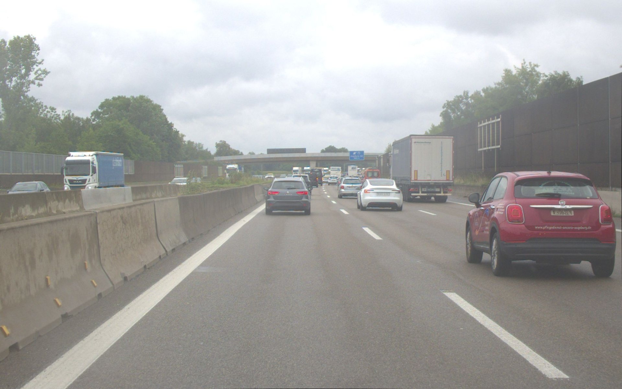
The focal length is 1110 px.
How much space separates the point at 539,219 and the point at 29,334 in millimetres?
7926

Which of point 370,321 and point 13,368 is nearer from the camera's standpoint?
point 13,368

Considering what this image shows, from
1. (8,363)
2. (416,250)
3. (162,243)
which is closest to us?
(8,363)

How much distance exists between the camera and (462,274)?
1669 centimetres

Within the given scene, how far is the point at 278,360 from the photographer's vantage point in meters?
8.82

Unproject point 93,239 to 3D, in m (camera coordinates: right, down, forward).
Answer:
(-2.54, 0.57, 13.11)

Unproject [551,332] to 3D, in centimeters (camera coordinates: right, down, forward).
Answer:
(230, 133, 1053)

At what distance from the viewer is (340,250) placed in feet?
70.0

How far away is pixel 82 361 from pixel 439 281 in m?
7.40

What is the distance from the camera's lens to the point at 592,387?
7.84 metres

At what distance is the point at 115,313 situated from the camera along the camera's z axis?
11.6 meters

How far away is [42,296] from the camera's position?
407 inches

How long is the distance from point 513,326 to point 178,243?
1049 centimetres

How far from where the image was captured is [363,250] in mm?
21381

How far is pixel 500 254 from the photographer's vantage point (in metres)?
17.7

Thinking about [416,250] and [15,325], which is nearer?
[15,325]

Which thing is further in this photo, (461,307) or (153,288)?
(153,288)

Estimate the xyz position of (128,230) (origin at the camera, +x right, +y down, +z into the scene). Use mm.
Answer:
(-2549, 564, 15702)

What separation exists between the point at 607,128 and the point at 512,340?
1820 inches

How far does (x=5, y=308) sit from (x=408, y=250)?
1323 cm

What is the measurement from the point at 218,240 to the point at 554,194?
10.3 m

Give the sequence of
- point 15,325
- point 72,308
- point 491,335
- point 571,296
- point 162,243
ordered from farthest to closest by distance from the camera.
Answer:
point 162,243 → point 571,296 → point 72,308 → point 491,335 → point 15,325

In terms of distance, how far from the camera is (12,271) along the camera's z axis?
945 cm
